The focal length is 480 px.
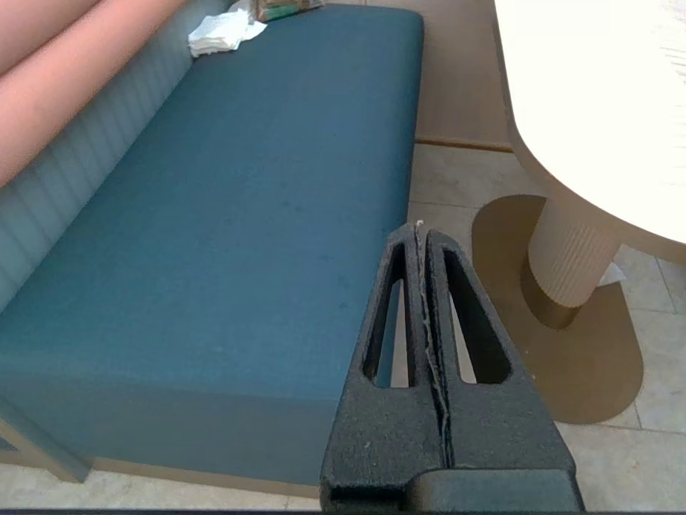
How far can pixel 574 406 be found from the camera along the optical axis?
98.9cm

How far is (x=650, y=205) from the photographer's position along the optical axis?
0.347m

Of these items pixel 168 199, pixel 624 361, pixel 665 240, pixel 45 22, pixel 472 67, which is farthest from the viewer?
pixel 472 67

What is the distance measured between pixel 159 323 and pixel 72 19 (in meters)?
0.411

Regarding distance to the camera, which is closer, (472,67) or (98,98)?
(98,98)

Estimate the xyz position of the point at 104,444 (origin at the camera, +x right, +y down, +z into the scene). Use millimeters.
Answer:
(-375, 294, 773)

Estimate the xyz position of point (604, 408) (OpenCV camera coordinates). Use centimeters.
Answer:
(56.1, 32.3, 98.5)

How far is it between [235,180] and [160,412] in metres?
0.378

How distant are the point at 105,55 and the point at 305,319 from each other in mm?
468

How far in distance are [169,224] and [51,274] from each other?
167 mm

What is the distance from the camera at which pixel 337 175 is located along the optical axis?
818 mm

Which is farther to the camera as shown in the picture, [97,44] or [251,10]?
[251,10]

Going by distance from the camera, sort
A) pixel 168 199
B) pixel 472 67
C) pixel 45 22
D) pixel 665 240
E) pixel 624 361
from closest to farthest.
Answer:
pixel 665 240
pixel 45 22
pixel 168 199
pixel 624 361
pixel 472 67

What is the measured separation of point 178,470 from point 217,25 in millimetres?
969

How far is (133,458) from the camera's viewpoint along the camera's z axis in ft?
2.654

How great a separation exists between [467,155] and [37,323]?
1.320 m

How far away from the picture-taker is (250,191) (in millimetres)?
790

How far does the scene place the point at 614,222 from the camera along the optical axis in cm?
34.1

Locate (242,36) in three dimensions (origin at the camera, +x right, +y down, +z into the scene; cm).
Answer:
(-23.8, -52.9, 116.7)

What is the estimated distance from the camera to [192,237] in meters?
0.723

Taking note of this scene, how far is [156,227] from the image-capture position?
0.736 meters

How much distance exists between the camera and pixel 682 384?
3.417 feet
